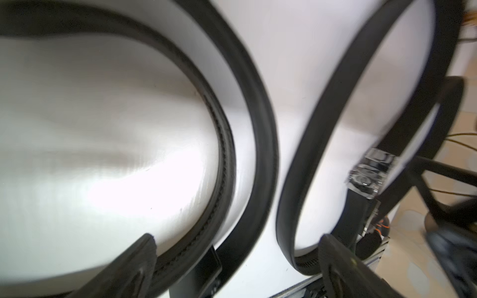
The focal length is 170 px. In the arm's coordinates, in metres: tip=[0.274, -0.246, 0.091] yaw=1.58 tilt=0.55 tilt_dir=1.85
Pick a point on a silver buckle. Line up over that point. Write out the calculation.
Silver buckle: pixel (368, 174)
Where the gripper would land: (197, 183)
Gap right in the image ≈ 0.268 m
Gap up in the image ≈ -0.047 m, ignoring height (the point only appears above the landing spot because of the viewpoint)
Image right, in the arm's axes = (cos(yaw), sin(yaw)) = (cos(1.58), sin(1.58)) = (-0.009, 1.000)
Image up, in the arm's axes = (-sin(yaw), cos(yaw)) = (-1.000, -0.009)
Move = gap right × image right + gap up × image up = 0.268 × (-0.009, 1.000) + (-0.047) × (-1.000, -0.009) = (0.045, 0.268) m
Target = tip + move = (0.274, -0.246) + (0.045, 0.268) = (0.319, 0.022) m
Distance to move = √(0.045² + 0.268²) = 0.272 m
Lined up before the move (within 0.02 m)? 0.272 ≥ 0.02, so no
